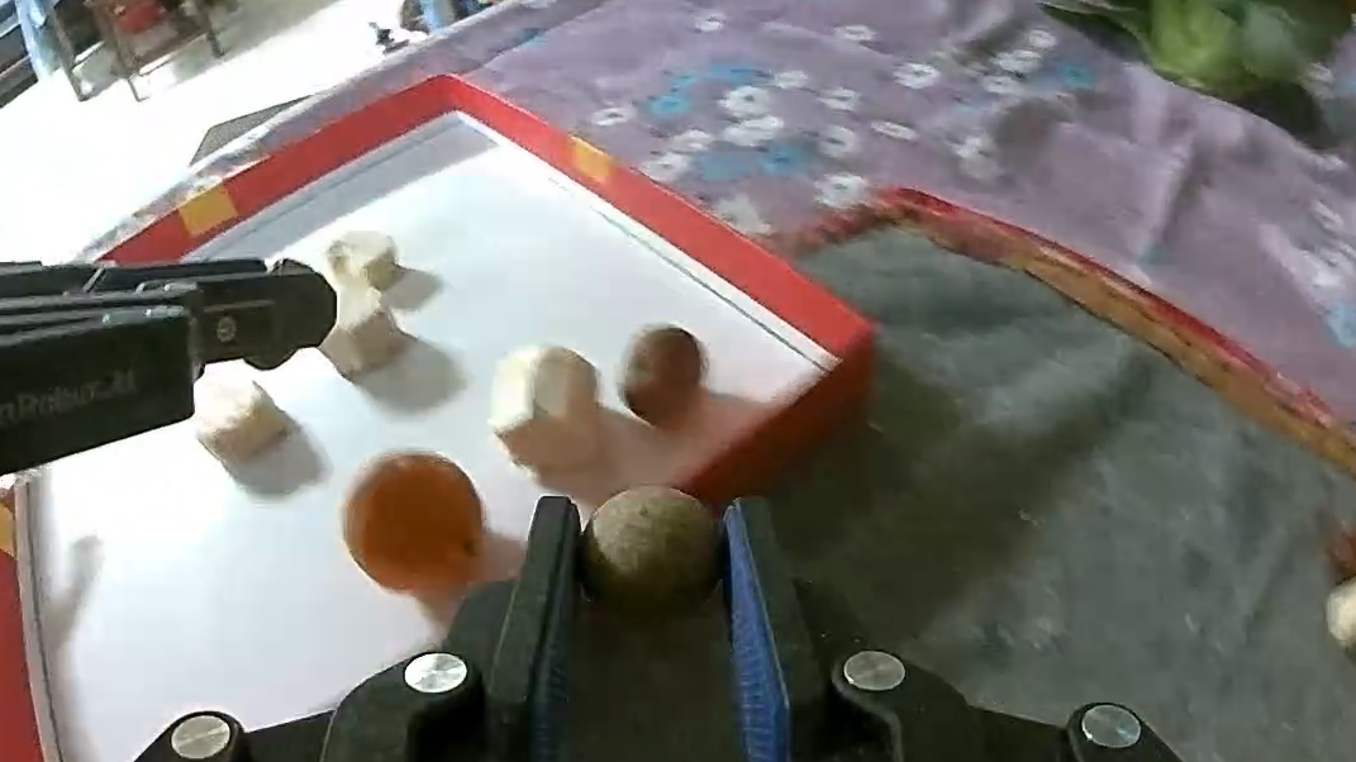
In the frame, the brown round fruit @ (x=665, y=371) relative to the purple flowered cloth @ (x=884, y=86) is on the left.
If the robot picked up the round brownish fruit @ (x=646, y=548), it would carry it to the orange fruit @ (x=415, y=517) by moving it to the left in the frame.
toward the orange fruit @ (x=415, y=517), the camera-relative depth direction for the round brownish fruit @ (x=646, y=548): farther
